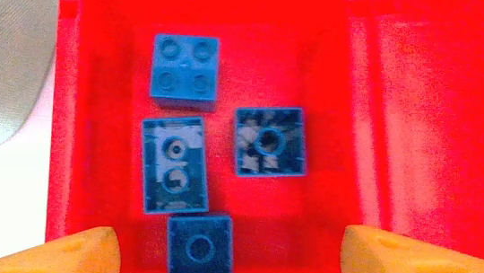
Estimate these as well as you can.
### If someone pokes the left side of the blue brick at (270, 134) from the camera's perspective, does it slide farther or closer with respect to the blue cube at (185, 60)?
farther

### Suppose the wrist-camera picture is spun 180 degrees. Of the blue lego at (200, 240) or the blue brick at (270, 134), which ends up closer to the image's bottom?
the blue brick

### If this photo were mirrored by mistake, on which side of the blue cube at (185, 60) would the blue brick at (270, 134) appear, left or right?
left

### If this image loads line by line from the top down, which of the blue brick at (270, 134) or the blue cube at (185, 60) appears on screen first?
the blue cube

